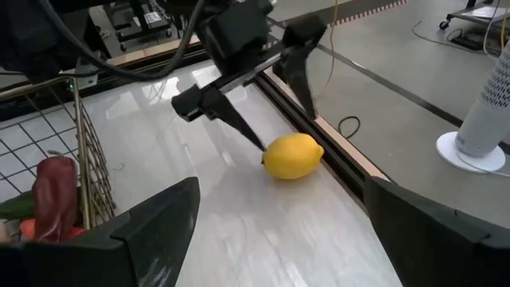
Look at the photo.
Operator: Tell me the distance from the viewpoint to the lemon. Use centimeters.
Robot: roughly 28.8 cm
Operator: Ignore everything else; how wide is the lemon? Use centimeters.
Robot: roughly 6.2 cm
